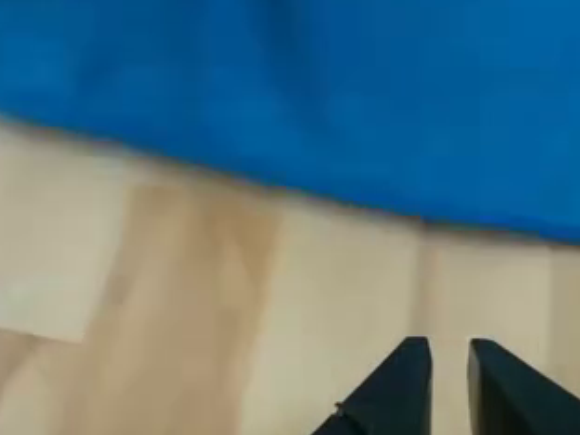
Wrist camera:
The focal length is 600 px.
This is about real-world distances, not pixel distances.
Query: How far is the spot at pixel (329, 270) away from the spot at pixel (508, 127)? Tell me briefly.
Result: roughly 87 mm
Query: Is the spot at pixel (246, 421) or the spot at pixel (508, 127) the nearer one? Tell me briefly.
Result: The spot at pixel (246, 421), I think.
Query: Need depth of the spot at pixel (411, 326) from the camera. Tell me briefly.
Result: 177 mm from the camera.
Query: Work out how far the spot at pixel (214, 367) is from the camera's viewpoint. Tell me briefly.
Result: It's roughly 166 mm from the lens.
